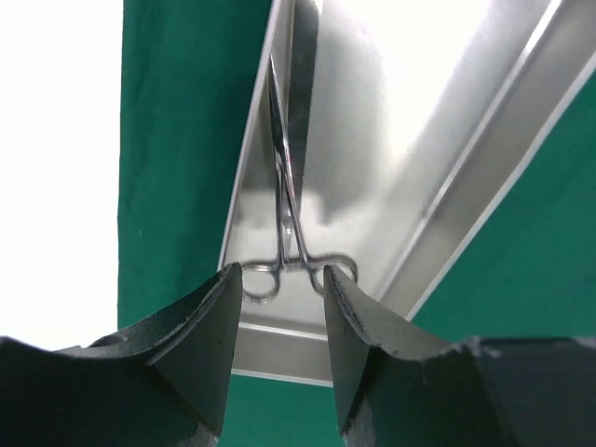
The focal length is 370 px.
### By what amount is the spot at 259,184 deeper than the spot at 219,374? (in centimetres) Answer in a sentence.
The spot at 259,184 is more remote from the camera than the spot at 219,374 by 4.8 centimetres.

### The spot at 365,223 or the spot at 144,307, farther from camera? Answer in a sentence.
Of the spot at 365,223 and the spot at 144,307, the one sitting further away is the spot at 144,307.

### From the camera's viewpoint, is the spot at 135,229 closer in than the spot at 453,289?
yes

### Tell me the distance between the spot at 219,374 and the spot at 144,307. (in centimetres) Answer in a sentence.
The segment joining the spot at 219,374 and the spot at 144,307 has a length of 11.3 centimetres.

### If I'm looking through this camera, how far away is the spot at 368,95? (in centimetres) Answer in a sentence.
From where the picture was taken, the spot at 368,95 is about 13.2 centimetres away.

### Based on this photo, what's the distance between the spot at 368,95 and the spot at 365,223? (in centimetres) Answer in a sentence.
The spot at 368,95 and the spot at 365,223 sit about 5.9 centimetres from each other.

